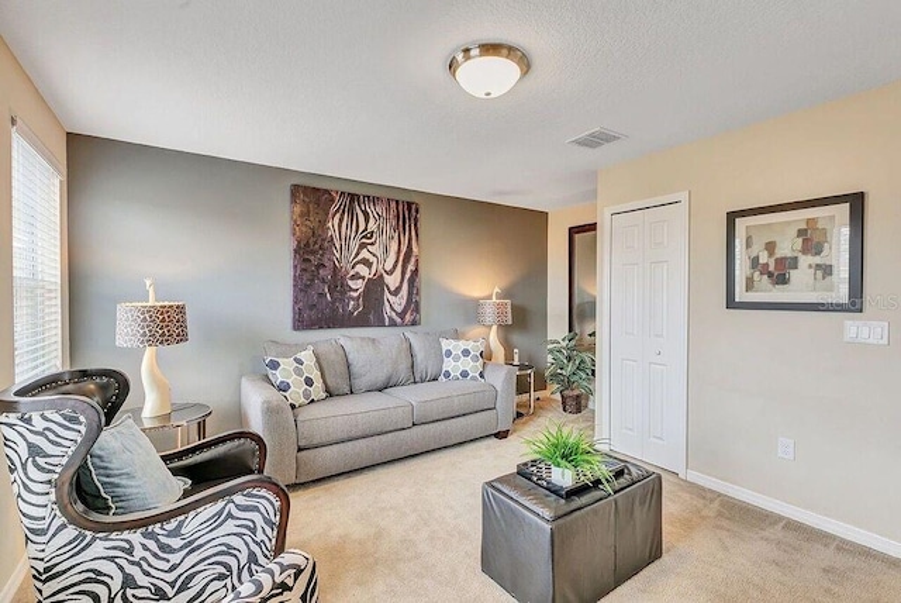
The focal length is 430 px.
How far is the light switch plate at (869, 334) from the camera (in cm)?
226.0
